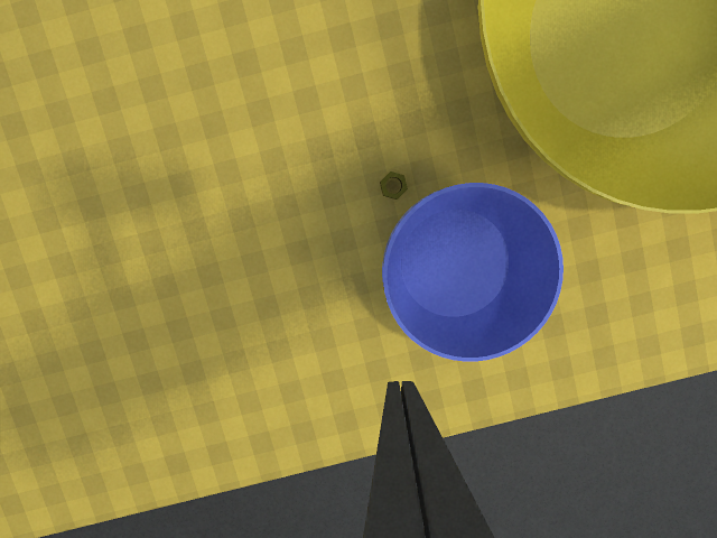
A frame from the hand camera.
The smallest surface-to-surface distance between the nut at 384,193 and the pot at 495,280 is 0.5in.
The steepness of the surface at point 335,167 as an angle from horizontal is 0°.
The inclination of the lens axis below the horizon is 82°.
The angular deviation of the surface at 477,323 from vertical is 28°.
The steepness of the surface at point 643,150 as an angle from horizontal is 38°.
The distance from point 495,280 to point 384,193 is 3.8in.
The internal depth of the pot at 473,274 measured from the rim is 1.9in.
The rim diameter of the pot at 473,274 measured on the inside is 3.9in.
